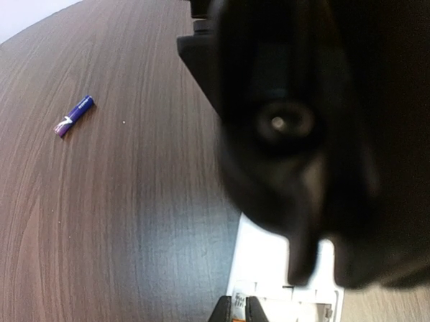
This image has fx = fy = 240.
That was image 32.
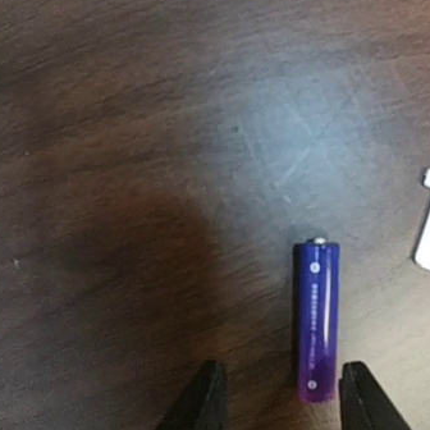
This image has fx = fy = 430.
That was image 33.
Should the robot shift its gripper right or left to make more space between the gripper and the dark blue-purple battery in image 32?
Right
